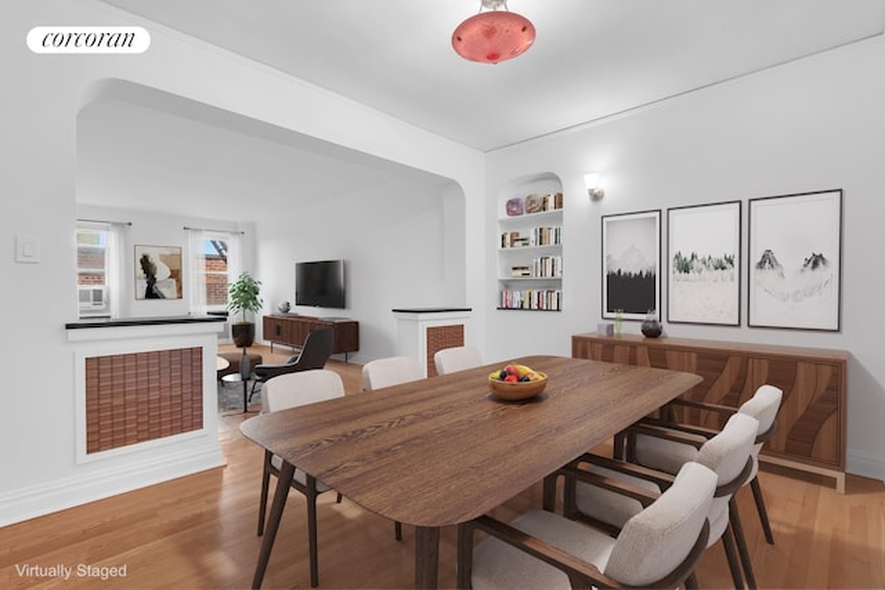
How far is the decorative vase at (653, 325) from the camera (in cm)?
339.9
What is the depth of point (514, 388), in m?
1.742
